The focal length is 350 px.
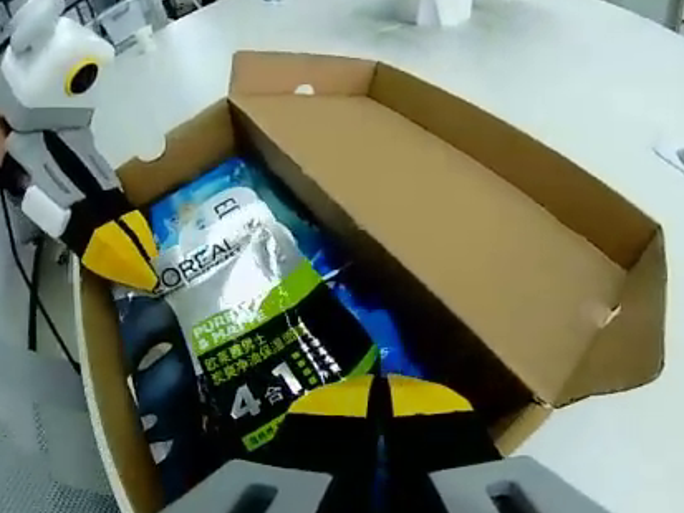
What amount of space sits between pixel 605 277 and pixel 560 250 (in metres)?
0.034

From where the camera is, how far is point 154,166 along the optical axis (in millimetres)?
250

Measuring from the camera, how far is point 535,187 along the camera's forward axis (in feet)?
0.712

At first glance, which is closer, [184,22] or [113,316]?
[113,316]

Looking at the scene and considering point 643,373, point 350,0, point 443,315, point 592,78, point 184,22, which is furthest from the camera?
point 184,22

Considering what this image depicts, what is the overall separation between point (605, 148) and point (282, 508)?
0.363 m

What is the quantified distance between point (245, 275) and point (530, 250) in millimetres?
154

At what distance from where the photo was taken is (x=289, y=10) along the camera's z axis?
2.300 ft

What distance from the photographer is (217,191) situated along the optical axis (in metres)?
0.273

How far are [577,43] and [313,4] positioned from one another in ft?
2.042

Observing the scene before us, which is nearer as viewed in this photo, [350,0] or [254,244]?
[254,244]

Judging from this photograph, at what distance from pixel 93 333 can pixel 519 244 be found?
9.48 inches

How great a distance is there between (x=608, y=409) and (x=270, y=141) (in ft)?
0.866

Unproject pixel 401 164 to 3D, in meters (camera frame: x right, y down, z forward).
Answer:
(0.037, -0.058, 0.213)

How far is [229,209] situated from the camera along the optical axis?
0.253 m

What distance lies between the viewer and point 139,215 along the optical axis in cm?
19.9

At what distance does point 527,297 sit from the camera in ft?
0.440

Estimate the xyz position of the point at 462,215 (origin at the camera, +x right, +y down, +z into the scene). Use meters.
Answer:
(0.065, -0.021, 0.178)

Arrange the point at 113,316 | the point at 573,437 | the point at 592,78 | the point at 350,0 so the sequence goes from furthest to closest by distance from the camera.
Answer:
the point at 350,0, the point at 592,78, the point at 113,316, the point at 573,437

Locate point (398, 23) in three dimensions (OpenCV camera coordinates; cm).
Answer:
(8.9, -40.2, 50.1)

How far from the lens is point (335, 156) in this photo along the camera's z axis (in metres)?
0.199

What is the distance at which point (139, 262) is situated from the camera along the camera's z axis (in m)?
0.179

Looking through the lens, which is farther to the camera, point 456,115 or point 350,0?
point 350,0
